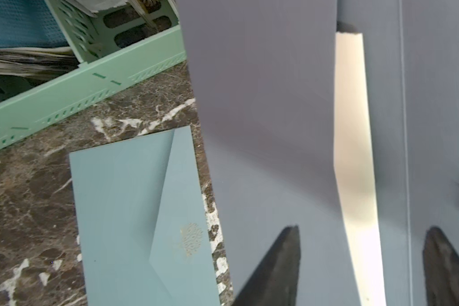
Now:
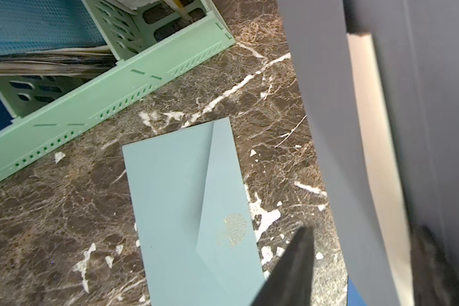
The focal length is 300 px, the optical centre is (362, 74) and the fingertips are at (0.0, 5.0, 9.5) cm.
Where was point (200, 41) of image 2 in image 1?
[168, 49]
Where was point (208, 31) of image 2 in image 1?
[177, 38]
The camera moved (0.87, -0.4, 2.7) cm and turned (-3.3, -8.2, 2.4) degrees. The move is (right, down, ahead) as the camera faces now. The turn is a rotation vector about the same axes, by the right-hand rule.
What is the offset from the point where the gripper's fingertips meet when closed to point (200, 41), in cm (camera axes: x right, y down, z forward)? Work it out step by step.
In image 1: (168, 49)
Lens distortion: small
Without the rotation = (168, 49) rotated by (3.3, 8.2, -2.4) degrees = (222, 41)
Parallax in x = 222 - 200 = 22 px
Pixels from centre = 222 - 362 = -140 px
Depth = (focal length * move right - pixels from centre * move ahead) / parallax = (300 * 0.87 - (-140) * 2.7) / 22 = (261 - (-378)) / 22 = 639 / 22 = 29.0 cm
Right of the camera ~ -15.6 cm
Down from the camera ~ -3.0 cm
From the fingertips = (right, down, depth) - fingertips = (-15.6, -3.0, 29.0) - (0.0, 5.0, 9.5) = (-15.6, -8.0, 19.5) cm
Between the fingers? no
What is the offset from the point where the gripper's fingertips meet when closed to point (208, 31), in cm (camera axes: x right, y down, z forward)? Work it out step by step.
In image 1: (177, 38)
Lens distortion: small
Without the rotation = (177, 38) rotated by (3.3, 8.2, -2.4) degrees = (229, 30)
Parallax in x = 229 - 208 = 21 px
Pixels from centre = 229 - 362 = -133 px
Depth = (focal length * move right - pixels from centre * move ahead) / parallax = (300 * 0.87 - (-133) * 2.7) / 21 = (261 - (-359.1)) / 21 = 620.1 / 21 = 29.5 cm
Right of the camera ~ -15.1 cm
Down from the camera ~ -4.0 cm
From the fingertips = (right, down, depth) - fingertips = (-15.1, -4.0, 29.5) - (0.0, 5.0, 9.5) = (-15.1, -9.0, 20.0) cm
Between the fingers? no
